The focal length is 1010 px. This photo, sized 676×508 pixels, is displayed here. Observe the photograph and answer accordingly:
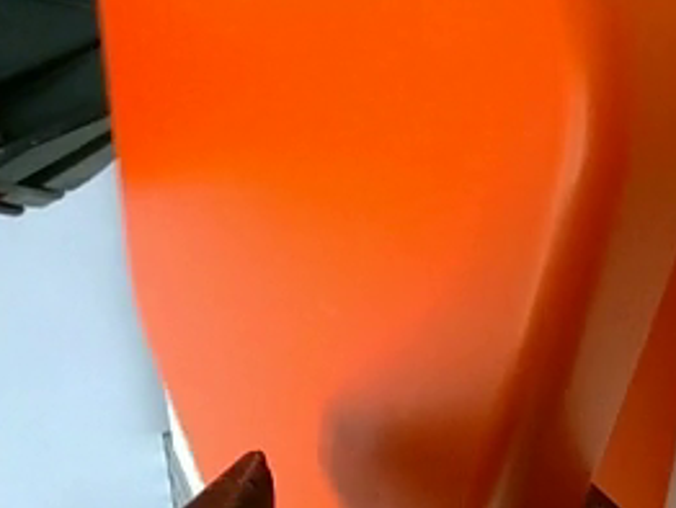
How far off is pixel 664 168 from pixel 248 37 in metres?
0.086

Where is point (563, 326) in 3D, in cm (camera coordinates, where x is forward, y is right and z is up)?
(9.5, 2.2, -0.7)

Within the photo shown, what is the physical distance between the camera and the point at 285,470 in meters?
0.175

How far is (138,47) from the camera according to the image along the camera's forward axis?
23.3 cm

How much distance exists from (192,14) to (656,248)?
0.383 ft

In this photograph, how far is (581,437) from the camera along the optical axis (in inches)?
4.16

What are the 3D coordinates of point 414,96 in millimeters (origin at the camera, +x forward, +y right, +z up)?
(112, 8, 17)

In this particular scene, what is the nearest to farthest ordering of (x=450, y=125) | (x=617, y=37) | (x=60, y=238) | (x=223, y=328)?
1. (x=617, y=37)
2. (x=450, y=125)
3. (x=223, y=328)
4. (x=60, y=238)

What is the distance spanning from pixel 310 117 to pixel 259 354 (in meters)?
0.055

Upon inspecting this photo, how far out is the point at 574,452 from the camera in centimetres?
10.6

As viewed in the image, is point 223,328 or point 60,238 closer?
point 223,328

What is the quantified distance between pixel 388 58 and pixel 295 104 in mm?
31

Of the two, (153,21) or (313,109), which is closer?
(313,109)

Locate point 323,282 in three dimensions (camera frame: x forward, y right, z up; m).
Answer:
(0.145, -0.002, -0.004)

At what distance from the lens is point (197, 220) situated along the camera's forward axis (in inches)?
8.08

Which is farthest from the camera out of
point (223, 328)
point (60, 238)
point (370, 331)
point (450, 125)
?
point (60, 238)

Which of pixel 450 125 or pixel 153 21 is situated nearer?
pixel 450 125

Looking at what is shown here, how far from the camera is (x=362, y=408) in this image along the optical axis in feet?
0.450

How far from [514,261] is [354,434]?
0.053 meters

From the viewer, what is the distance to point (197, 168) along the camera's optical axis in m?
0.200

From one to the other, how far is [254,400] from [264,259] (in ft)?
0.105

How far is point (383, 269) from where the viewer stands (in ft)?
0.410

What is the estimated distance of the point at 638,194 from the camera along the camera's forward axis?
0.089 metres
